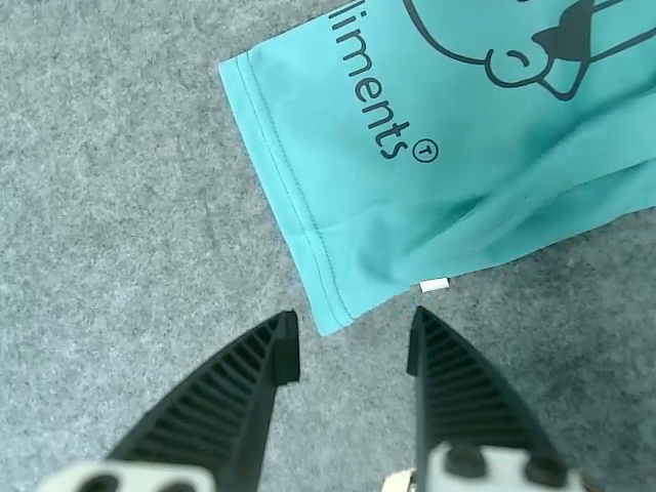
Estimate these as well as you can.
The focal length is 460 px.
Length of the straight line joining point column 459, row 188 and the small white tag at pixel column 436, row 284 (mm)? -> ~47 millimeters
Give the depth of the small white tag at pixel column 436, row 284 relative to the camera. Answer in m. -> 0.223 meters.
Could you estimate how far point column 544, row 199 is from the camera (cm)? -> Roughly 21.1 centimeters from the viewpoint.
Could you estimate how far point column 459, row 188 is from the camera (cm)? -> Its depth is about 21.7 centimeters.
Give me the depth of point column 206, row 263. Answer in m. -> Somewhere near 0.237 meters.
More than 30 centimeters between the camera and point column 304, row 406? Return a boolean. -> False
